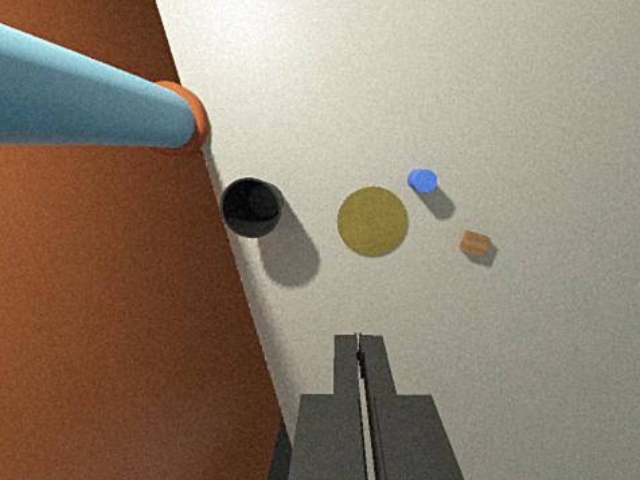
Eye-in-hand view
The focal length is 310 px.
Along the viewing direction, how far away is the coaster near x=371, y=221? In millimeters, please.
Answer:
432 mm
The cup near x=252, y=207 is how far from the camera? In millimeters, please.
Answer:
440 mm
From where this photo was taken, how far away is the block near x=475, y=242? In millimeters, please.
Answer:
413 mm
What's the depth to the cylinder near x=422, y=180? In millimeters, please.
Answer:
377 mm
